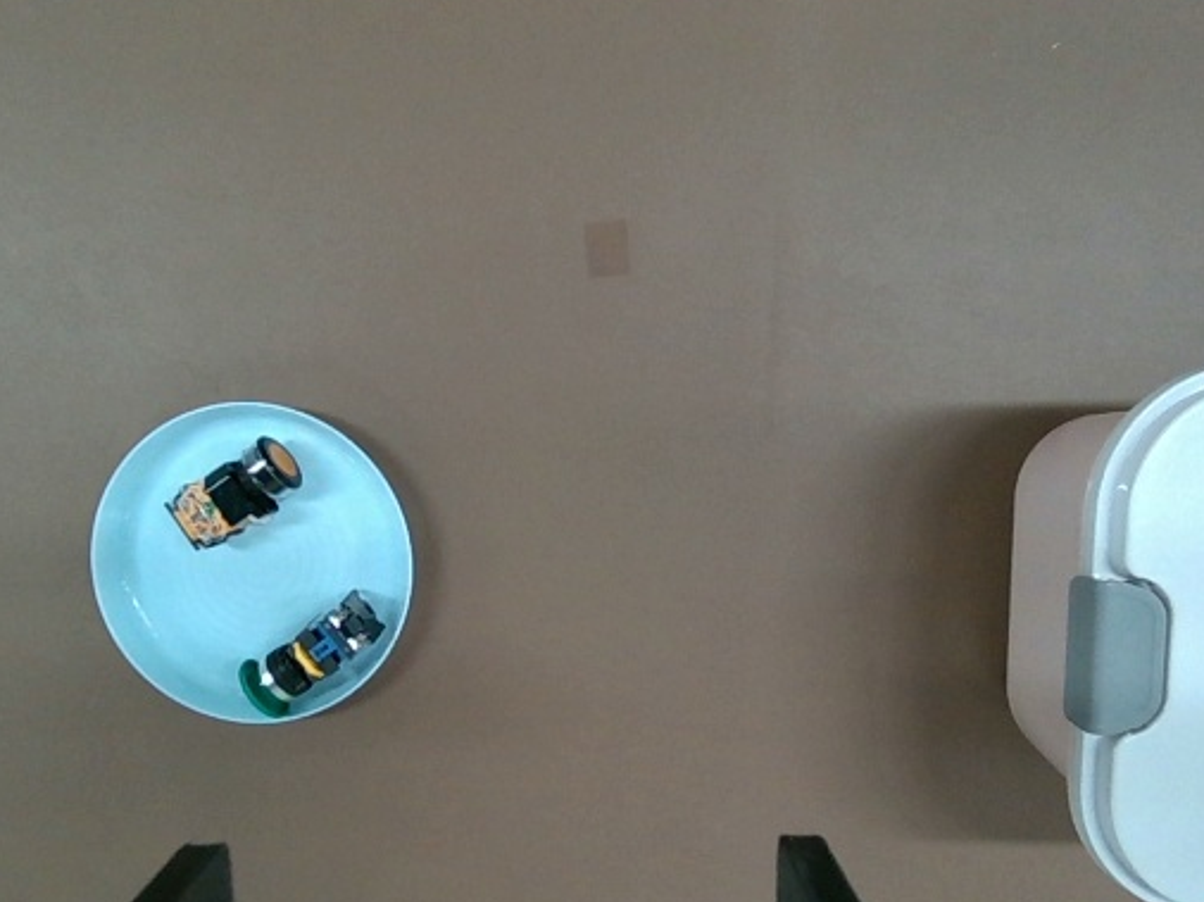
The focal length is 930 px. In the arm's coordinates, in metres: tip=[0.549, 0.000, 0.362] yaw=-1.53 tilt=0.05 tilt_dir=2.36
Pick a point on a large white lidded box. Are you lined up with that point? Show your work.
Large white lidded box: pixel (1202, 641)
Spot straight below the gripper: (576, 536)
Offset right in the image ~ 0.258 m
Offset up in the image ~ -0.021 m
Image right, in the arm's axes = (cos(yaw), sin(yaw)) = (cos(-1.53), sin(-1.53)) = (0.041, -0.999)
Image up, in the arm's axes = (-sin(yaw), cos(yaw)) = (0.999, 0.041)
Move = offset right * image right + offset up * image up = 0.258 * (0.041, -0.999) + (-0.021) * (0.999, 0.041) = (-0.010, -0.259) m
Target = tip + move = (0.549, 0.000) + (-0.010, -0.259) = (0.539, -0.259) m
Distance to move = sqrt((-0.010)**2 + (-0.259)**2) = 0.259 m
Lined up (within 0.02 m)? 0.259 >= 0.02, so no
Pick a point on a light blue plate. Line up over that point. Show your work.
Light blue plate: pixel (177, 612)
Spot straight below the gripper: (576, 536)
Offset right in the image ~ -0.235 m
Offset up in the image ~ -0.042 m
Image right, in the arm's axes = (cos(yaw), sin(yaw)) = (cos(-1.53), sin(-1.53)) = (0.041, -0.999)
Image up, in the arm's axes = (-sin(yaw), cos(yaw)) = (0.999, 0.041)
Move = offset right * image right + offset up * image up = -0.235 * (0.041, -0.999) + (-0.042) * (0.999, 0.041) = (-0.052, 0.233) m
Target = tip + move = (0.549, 0.000) + (-0.052, 0.233) = (0.497, 0.233) m
Distance to move = sqrt((-0.052)**2 + 0.233**2) = 0.239 m
Lined up already (within 0.02 m)? 0.239 >= 0.02, so no
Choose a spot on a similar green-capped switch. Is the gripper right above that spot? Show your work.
Similar green-capped switch: pixel (315, 655)
Spot straight below the gripper: (576, 536)
Offset right in the image ~ -0.142 m
Offset up in the image ~ -0.058 m
Image right, in the arm's axes = (cos(yaw), sin(yaw)) = (cos(-1.53), sin(-1.53)) = (0.041, -0.999)
Image up, in the arm's axes = (-sin(yaw), cos(yaw)) = (0.999, 0.041)
Move = offset right * image right + offset up * image up = -0.142 * (0.041, -0.999) + (-0.058) * (0.999, 0.041) = (-0.064, 0.139) m
Target = tip + move = (0.549, 0.000) + (-0.064, 0.139) = (0.485, 0.139) m
Distance to move = sqrt((-0.064)**2 + 0.139**2) = 0.153 m
Lined up (within 0.02 m)? 0.153 >= 0.02, so no
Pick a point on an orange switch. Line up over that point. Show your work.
Orange switch: pixel (236, 496)
Spot straight below the gripper: (576, 536)
Offset right in the image ~ -0.184 m
Offset up in the image ~ 0.030 m
Image right, in the arm's axes = (cos(yaw), sin(yaw)) = (cos(-1.53), sin(-1.53)) = (0.041, -0.999)
Image up, in the arm's axes = (-sin(yaw), cos(yaw)) = (0.999, 0.041)
Move = offset right * image right + offset up * image up = -0.184 * (0.041, -0.999) + 0.030 * (0.999, 0.041) = (0.022, 0.185) m
Target = tip + move = (0.549, 0.000) + (0.022, 0.185) = (0.571, 0.185) m
Distance to move = sqrt(0.022**2 + 0.185**2) = 0.186 m
Lined up already (within 0.02 m)? 0.186 >= 0.02, so no
